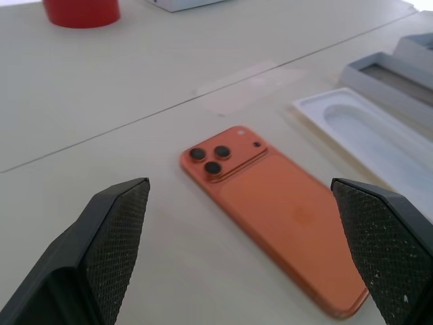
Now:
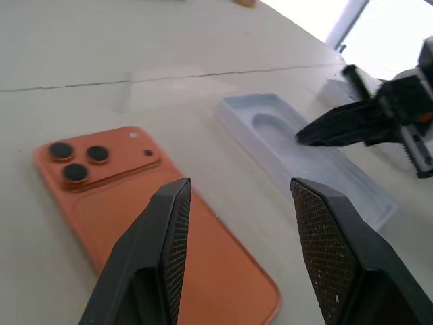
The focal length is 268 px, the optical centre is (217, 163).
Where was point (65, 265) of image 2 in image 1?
[227, 233]
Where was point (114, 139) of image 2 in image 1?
[228, 138]
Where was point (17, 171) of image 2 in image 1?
[171, 174]
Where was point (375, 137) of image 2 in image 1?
out of view
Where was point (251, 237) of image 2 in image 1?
hidden
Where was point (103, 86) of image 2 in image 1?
[201, 98]
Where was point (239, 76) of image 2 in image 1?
[307, 59]
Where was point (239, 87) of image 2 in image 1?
[310, 69]
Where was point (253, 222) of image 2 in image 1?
hidden
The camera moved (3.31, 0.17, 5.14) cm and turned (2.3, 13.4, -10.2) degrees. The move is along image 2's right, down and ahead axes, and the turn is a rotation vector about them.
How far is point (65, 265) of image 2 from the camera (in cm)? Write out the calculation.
Same point in image 1: (227, 233)
Lens distortion: small
Corrected for the turn = (227, 233) rotated by (-2.3, -13.4, 10.2) degrees = (150, 241)
Parallax in x = 150 − 65 = 85 px
Pixels from centre = 150 − 217 = -67 px
Depth = (focal length × move right − pixels from centre × move ahead) ÷ parallax = (268 × 3.31 − (-67) × 5.14) ÷ 85 = (887.08 − (-344.38)) ÷ 85 = 1231.46 ÷ 85 = 14.5 cm
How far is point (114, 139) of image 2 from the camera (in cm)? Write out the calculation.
Same point in image 1: (228, 138)
Lens distortion: small
Corrected for the turn = (228, 138) rotated by (-2.3, -13.4, 10.2) degrees = (168, 145)
Parallax in x = 168 − 114 = 54 px
Pixels from centre = 168 − 217 = -49 px
Depth = (focal length × move right − pixels from centre × move ahead) ÷ parallax = (268 × 3.31 − (-49) × 5.14) ÷ 54 = (887.08 − (-251.86)) ÷ 54 = 1138.94 ÷ 54 = 21.1 cm
